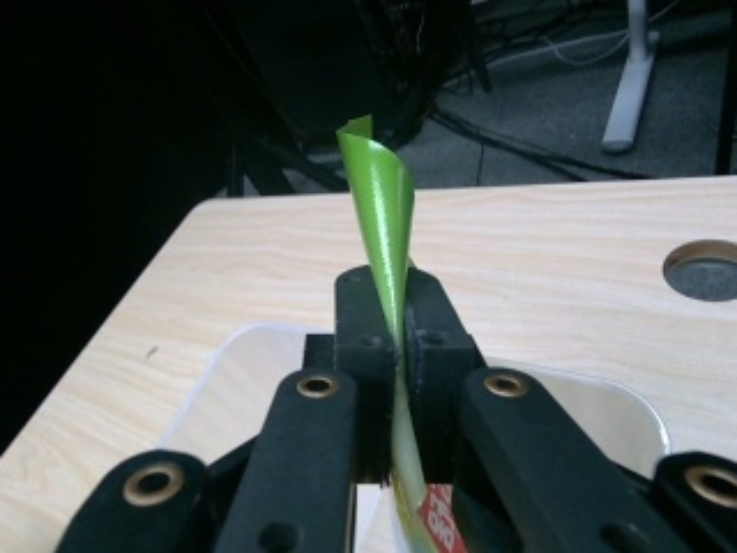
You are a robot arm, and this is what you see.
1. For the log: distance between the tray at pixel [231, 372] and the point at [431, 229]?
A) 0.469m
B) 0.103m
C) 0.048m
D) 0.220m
D
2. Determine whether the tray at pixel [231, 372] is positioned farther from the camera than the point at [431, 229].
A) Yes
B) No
B
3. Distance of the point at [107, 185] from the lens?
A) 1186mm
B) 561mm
A
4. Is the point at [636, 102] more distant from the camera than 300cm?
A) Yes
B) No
B
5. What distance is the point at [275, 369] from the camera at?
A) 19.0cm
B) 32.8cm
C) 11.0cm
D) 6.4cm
B
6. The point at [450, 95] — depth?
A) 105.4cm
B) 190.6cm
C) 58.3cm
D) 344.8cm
B
